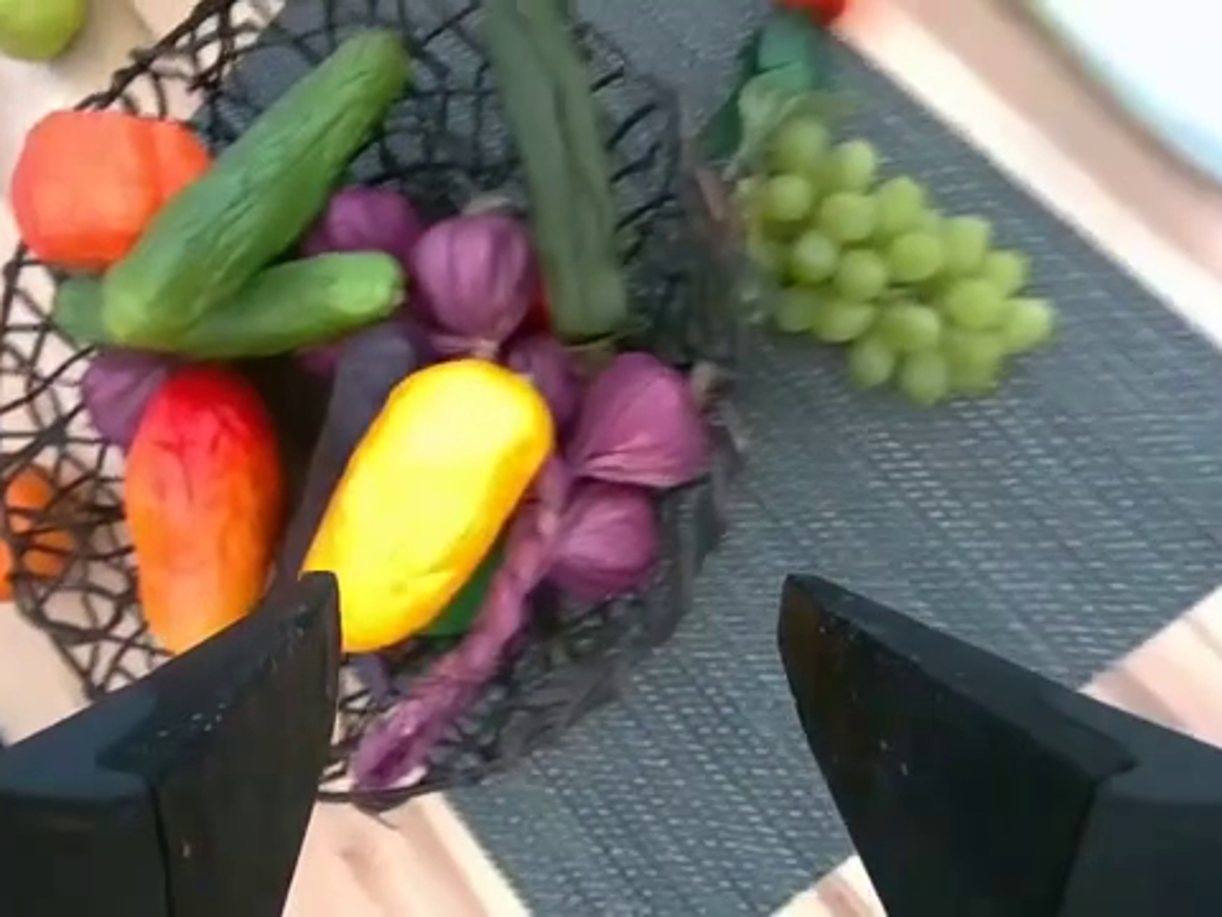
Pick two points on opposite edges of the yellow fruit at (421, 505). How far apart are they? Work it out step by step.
Real span ≈ 5.3 cm
Opposite edges: (348, 461), (490, 547)
Span in the image = √((490 - 348)² + (547 - 461)²) = 166 px
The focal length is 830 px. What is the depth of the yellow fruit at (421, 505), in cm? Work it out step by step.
Distance = focal length · real span / span in the image = 830 · 5.3 / 166 = 26.5 cm
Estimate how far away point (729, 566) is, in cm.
35.2
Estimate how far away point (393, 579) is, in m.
0.267
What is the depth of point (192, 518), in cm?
32.4
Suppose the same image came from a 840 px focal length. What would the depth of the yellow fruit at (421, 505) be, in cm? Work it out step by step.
Distance = focal length · real span / span in the image = 840 · 5.3 / 166 = 26.8 cm
